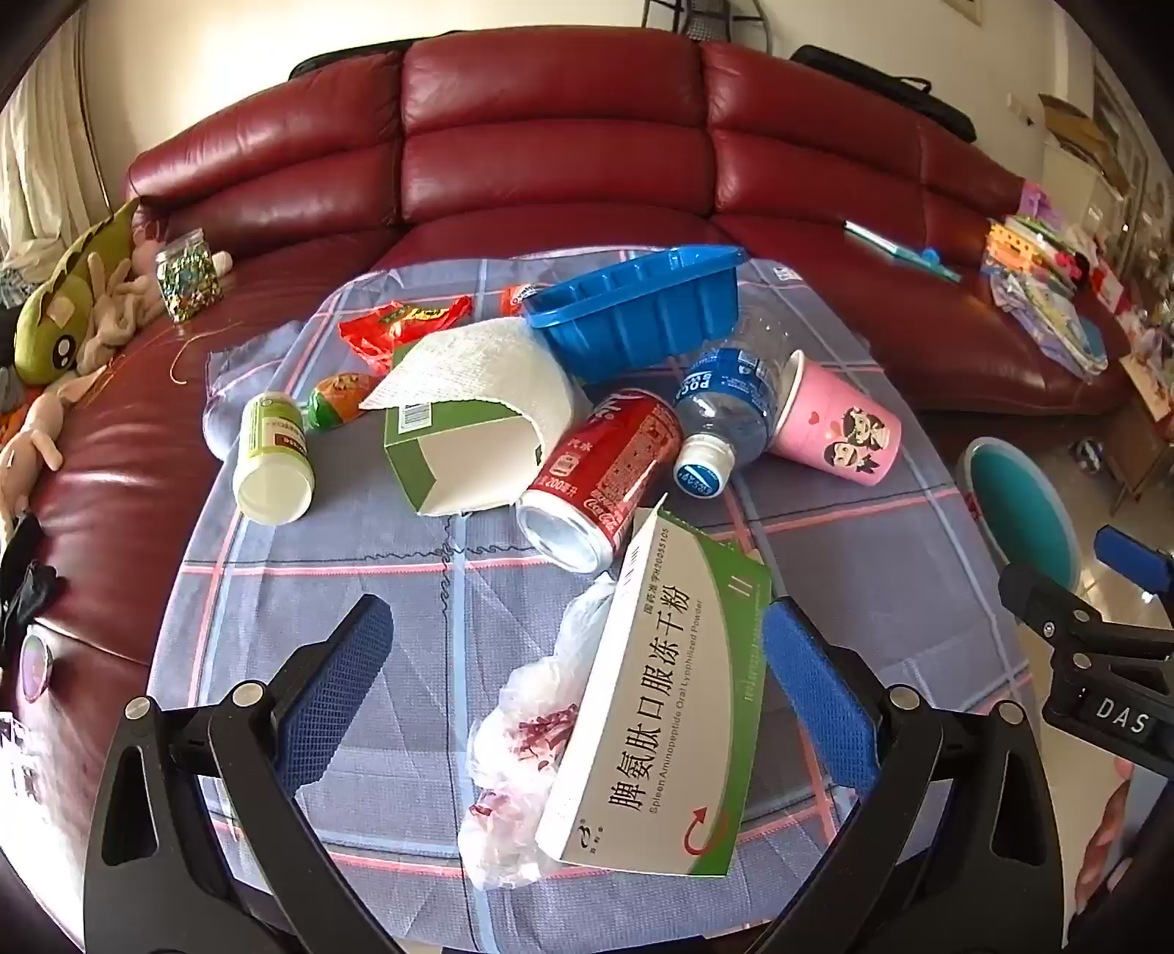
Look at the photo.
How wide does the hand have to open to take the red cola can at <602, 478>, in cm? 4.7 cm.
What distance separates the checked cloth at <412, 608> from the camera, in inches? 8.7 in.
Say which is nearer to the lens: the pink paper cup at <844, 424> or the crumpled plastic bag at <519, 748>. The crumpled plastic bag.
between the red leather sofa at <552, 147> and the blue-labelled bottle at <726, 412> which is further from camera The red leather sofa.
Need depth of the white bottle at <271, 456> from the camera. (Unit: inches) 8.8 in.
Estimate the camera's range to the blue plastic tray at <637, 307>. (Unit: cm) 24.5 cm.
